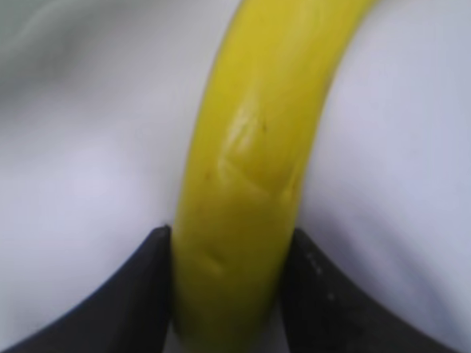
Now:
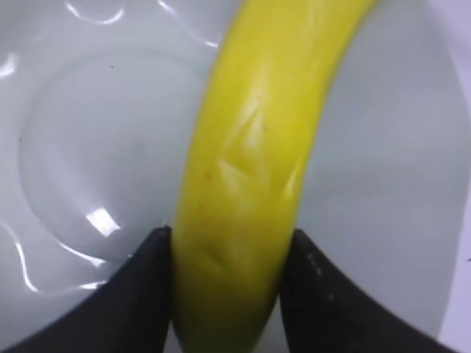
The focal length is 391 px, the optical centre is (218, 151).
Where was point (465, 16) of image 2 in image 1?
out of view
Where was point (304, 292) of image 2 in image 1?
on the gripper
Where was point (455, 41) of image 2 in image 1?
out of view
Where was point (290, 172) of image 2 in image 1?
moved
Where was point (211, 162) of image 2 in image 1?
moved
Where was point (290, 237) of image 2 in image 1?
on the gripper
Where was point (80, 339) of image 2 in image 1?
on the gripper
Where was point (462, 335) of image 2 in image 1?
out of view
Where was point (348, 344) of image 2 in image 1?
on the gripper
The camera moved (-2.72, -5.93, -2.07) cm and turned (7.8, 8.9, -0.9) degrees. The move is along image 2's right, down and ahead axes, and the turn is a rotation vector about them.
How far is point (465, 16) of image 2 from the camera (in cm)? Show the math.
Match in image 1: out of view, so can't triangulate
Depth by eye ≈ 20.1 cm
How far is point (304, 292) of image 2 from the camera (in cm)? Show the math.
Match in image 1: it moves with the camera, so can't triangulate
Depth by eye ≈ 9.2 cm
